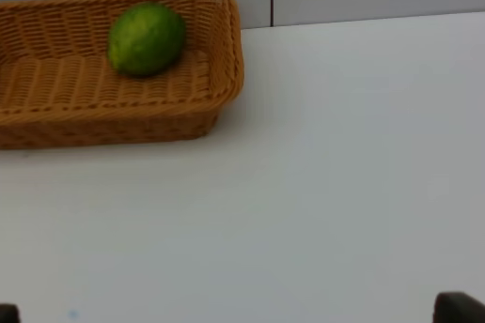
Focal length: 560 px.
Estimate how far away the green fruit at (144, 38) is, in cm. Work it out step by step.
True span ~ 7.8 cm
Edges: (109, 38), (184, 38)
Apparent span = 184 - 109 = 75 px
Depth = focal length * true span / apparent span = 560 * 7.8 / 75 = 58.2 cm
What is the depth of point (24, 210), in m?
0.50
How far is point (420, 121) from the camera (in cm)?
53.6
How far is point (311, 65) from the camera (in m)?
0.61
